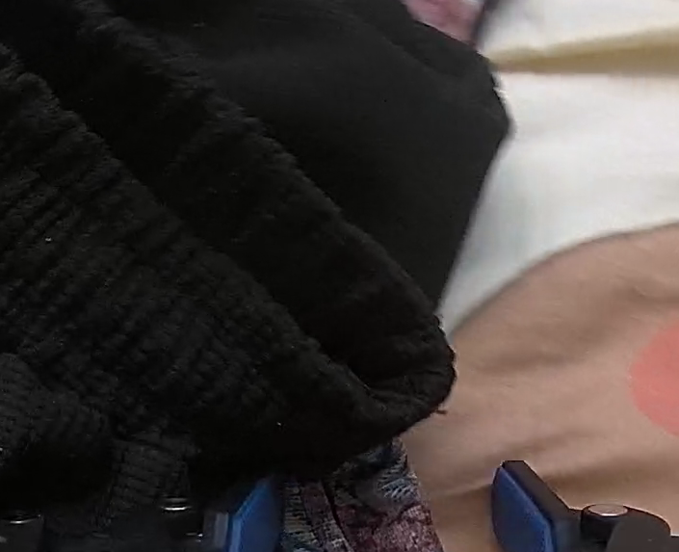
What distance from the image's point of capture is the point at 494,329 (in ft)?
0.578

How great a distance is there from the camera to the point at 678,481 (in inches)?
5.91

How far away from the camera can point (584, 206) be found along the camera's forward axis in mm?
191

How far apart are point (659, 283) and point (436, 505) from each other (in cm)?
8.3

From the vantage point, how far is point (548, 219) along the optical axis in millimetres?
191

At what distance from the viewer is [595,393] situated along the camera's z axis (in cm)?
16.4

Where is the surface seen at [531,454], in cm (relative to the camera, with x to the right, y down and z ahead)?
(4.4, 4.1, 15.9)

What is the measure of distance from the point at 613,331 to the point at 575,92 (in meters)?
0.082

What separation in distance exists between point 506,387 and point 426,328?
0.053m

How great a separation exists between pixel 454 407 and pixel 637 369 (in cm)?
4.7

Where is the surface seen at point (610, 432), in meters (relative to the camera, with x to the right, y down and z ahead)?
(0.064, 0.037, 0.159)

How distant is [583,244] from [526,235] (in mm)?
16

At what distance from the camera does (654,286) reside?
0.578 feet

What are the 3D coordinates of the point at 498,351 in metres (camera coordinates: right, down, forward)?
(0.039, 0.018, 0.173)

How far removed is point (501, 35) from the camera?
22.4cm

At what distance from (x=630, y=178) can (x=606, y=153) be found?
0.036 ft

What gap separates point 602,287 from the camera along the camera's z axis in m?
0.178

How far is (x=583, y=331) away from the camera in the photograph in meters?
0.173
